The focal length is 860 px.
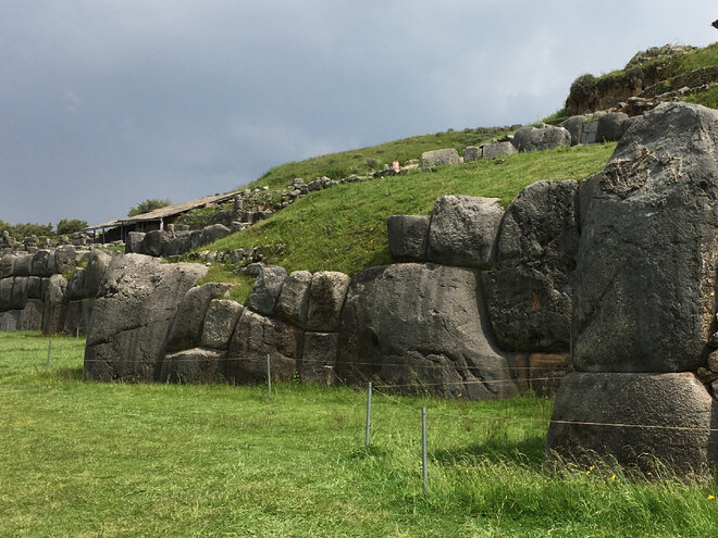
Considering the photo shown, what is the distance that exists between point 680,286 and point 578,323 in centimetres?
122

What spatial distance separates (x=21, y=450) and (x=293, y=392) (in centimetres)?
515

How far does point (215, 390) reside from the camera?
16.1m

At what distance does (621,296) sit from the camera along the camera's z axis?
313 inches

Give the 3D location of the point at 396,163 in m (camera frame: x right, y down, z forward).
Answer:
(1.38, -3.76, 30.94)

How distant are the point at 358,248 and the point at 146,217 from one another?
35569 millimetres

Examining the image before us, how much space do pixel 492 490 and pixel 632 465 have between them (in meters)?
1.28

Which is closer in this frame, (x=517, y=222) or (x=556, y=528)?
(x=556, y=528)

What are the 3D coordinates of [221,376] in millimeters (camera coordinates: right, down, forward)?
(-2595, 2071, 16936)

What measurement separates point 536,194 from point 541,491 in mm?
7765

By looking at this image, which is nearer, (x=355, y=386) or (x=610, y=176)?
(x=610, y=176)

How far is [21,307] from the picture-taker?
34.7m

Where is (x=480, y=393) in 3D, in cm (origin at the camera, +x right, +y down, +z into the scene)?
(195, 201, 1366)

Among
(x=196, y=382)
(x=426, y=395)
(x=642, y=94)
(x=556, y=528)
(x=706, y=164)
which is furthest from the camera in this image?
(x=642, y=94)

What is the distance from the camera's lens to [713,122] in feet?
26.4

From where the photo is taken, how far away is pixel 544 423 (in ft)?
36.2

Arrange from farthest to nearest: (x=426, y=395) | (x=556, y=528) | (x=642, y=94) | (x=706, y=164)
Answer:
1. (x=642, y=94)
2. (x=426, y=395)
3. (x=706, y=164)
4. (x=556, y=528)

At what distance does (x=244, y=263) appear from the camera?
19246 millimetres

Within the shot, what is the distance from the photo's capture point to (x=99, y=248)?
124 feet

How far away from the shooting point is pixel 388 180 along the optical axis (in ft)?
71.9

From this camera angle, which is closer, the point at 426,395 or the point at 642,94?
the point at 426,395

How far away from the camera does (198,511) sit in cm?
792

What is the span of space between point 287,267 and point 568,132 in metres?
9.74
